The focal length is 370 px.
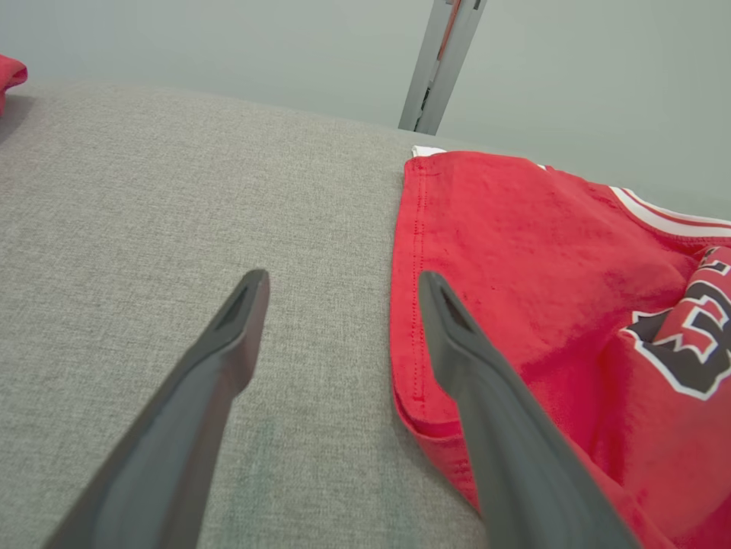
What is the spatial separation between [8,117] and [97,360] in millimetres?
252

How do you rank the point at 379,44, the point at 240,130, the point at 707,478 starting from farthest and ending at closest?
1. the point at 379,44
2. the point at 240,130
3. the point at 707,478

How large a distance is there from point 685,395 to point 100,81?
1.619 ft

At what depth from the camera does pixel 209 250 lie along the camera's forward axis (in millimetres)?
195

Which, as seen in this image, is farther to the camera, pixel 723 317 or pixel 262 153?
pixel 262 153

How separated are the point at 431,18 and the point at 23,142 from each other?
1.882 feet

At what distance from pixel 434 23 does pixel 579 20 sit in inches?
9.09

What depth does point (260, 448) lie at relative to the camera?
0.140 m

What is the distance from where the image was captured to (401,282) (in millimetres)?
208

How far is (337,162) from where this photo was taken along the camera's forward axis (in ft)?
0.968

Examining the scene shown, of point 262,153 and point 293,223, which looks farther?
point 262,153

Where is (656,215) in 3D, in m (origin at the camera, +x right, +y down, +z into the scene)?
(0.240, -0.049, 0.319)

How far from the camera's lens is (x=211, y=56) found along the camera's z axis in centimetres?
57.0

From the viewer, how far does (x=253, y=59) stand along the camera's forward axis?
1.905 ft

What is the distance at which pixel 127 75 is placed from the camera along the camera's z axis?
0.571 meters

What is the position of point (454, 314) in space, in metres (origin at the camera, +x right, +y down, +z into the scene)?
(0.021, 0.010, 0.092)

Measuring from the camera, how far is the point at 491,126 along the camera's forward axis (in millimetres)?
702

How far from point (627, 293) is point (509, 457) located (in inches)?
7.23

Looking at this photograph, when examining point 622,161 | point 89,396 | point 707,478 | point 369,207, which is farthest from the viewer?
point 622,161

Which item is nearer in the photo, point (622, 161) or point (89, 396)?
point (89, 396)

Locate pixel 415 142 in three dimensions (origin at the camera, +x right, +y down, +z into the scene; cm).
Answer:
(4.9, -13.0, 36.9)

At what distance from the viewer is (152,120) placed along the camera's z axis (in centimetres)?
28.4

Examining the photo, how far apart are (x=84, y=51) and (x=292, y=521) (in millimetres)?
748
